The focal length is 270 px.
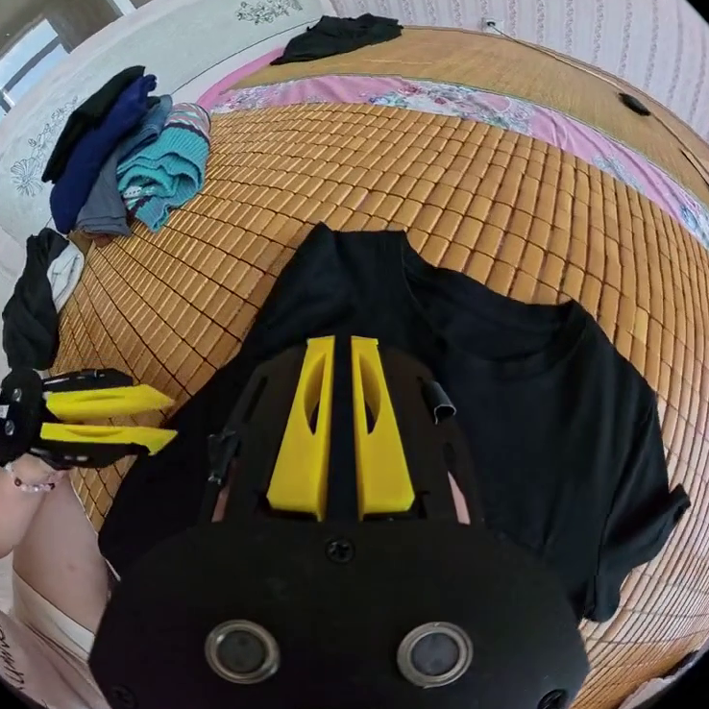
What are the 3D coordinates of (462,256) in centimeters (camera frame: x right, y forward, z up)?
(11.4, 25.9, 10.1)

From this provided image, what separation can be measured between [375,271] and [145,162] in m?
0.473

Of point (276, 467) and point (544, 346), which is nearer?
point (276, 467)

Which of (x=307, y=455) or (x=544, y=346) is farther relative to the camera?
(x=544, y=346)

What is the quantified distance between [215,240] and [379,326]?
27.6 cm

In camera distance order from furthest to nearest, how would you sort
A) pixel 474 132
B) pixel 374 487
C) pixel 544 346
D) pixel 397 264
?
pixel 474 132, pixel 397 264, pixel 544 346, pixel 374 487

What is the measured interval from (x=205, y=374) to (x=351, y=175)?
32.4cm

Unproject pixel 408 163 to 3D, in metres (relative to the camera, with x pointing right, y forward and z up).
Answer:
(0.079, 0.317, 0.265)

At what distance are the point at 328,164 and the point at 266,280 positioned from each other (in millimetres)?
216

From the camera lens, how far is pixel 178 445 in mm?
240

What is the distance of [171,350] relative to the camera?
0.292m

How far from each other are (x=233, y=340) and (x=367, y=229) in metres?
0.199

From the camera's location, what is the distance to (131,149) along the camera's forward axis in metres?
0.295

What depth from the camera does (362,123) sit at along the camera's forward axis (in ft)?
1.229

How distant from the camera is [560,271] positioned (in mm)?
231

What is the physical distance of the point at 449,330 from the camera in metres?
0.232

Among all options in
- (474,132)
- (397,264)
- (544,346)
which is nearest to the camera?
(544,346)

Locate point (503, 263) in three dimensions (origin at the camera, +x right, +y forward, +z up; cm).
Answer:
(15.7, 24.8, 9.2)

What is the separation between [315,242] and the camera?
10.93 inches

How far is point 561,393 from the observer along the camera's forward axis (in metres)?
0.198

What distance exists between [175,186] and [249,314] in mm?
362

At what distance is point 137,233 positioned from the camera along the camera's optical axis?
406mm

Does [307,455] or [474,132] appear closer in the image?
[307,455]
